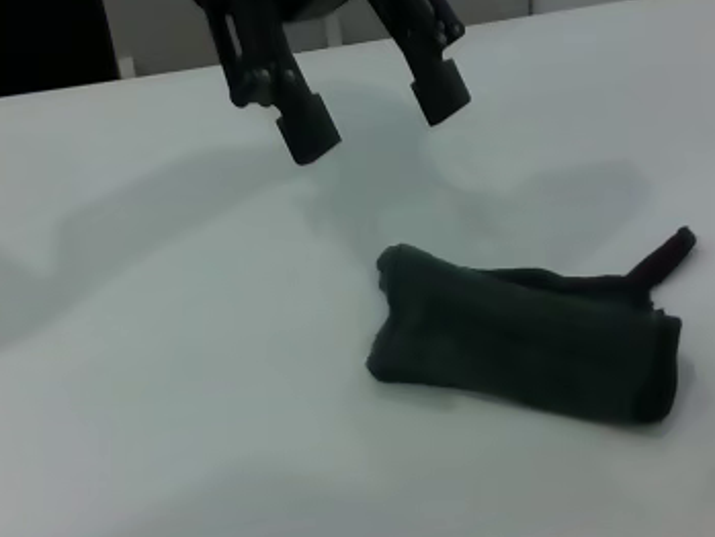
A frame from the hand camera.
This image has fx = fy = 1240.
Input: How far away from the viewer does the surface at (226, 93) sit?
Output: approx. 72 cm
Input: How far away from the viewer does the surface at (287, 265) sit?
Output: approx. 58 cm
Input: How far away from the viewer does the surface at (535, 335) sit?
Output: approx. 48 cm
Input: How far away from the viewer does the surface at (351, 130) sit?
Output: approx. 67 cm
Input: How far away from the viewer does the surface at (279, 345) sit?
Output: approx. 53 cm
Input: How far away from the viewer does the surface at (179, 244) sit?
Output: approx. 60 cm
